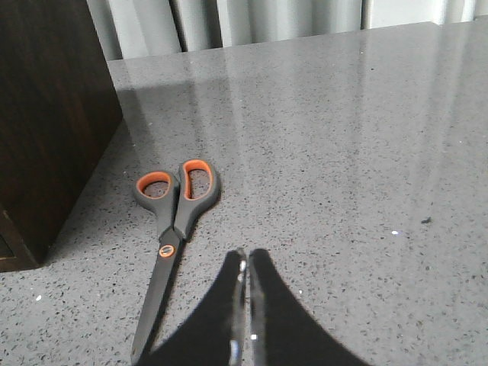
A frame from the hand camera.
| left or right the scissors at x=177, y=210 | Left. |
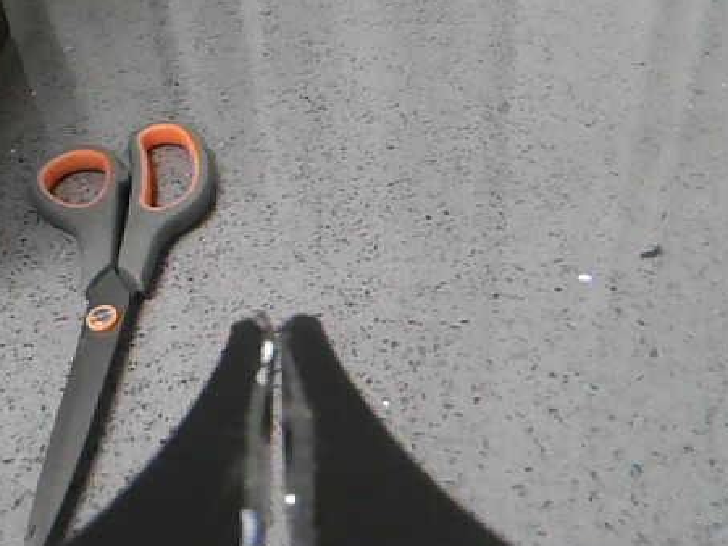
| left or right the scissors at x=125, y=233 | Left. |
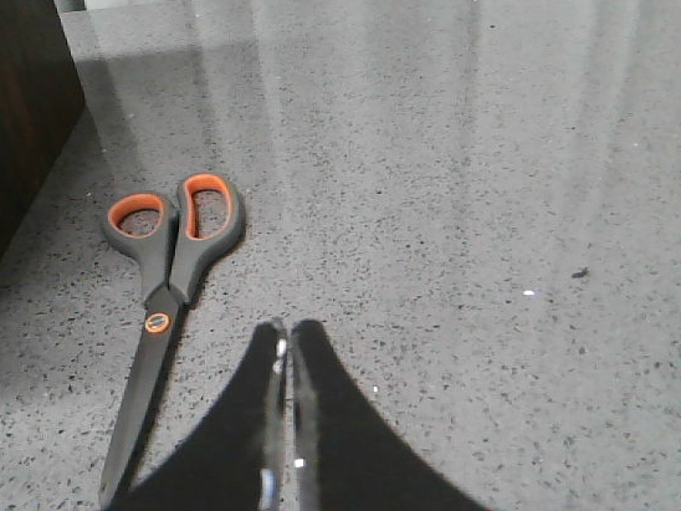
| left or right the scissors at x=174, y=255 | Left. |
